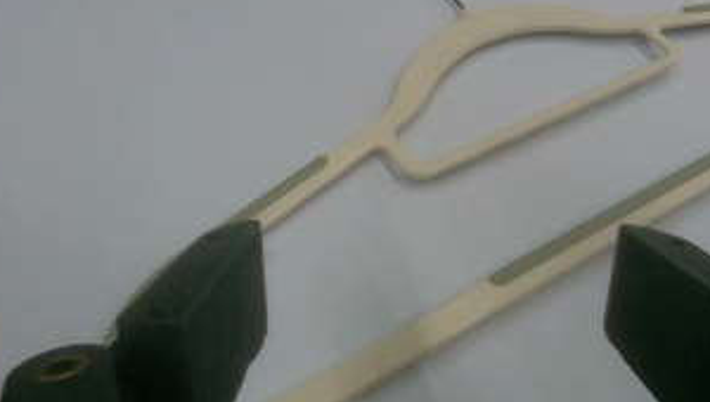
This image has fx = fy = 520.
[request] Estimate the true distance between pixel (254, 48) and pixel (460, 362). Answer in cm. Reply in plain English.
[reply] Taking depth into account, pixel (254, 48) and pixel (460, 362) are 16.2 centimeters apart.
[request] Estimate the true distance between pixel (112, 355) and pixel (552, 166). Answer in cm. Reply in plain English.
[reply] Taking depth into account, pixel (112, 355) and pixel (552, 166) are 18.5 centimeters apart.
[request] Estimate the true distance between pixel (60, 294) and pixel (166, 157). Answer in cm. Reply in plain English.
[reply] Taking depth into account, pixel (60, 294) and pixel (166, 157) are 6.2 centimeters apart.
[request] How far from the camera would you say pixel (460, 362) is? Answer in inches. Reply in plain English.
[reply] Pixel (460, 362) has a depth from the camera of 6.6 inches.
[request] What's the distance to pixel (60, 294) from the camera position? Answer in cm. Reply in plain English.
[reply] From where the picture was taken, pixel (60, 294) is about 17.7 centimeters away.
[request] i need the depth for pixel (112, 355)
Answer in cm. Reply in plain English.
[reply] Pixel (112, 355) has a depth from the camera of 6.8 centimeters.
